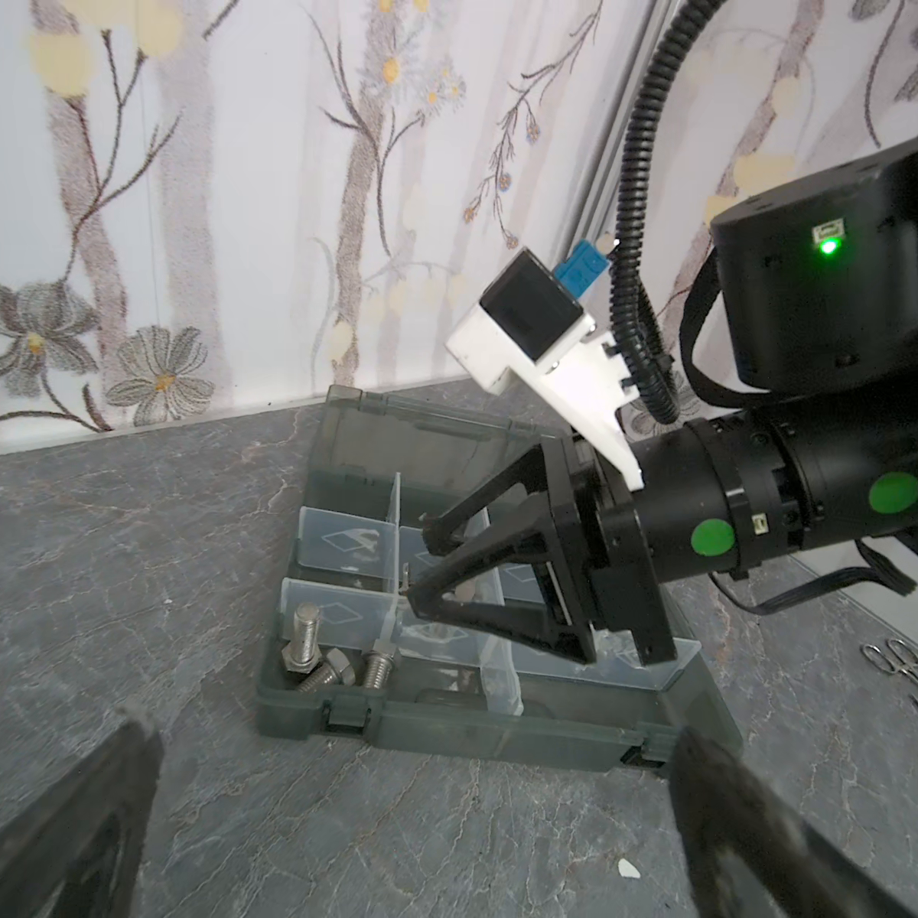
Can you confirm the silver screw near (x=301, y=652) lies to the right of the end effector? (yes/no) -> no
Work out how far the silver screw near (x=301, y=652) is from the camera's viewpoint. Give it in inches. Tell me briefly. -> The camera is 12.2 inches from the silver screw near (x=301, y=652).
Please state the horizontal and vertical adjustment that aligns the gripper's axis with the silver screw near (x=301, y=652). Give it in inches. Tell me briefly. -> It's 2.6 inches left and 6.0 inches down.
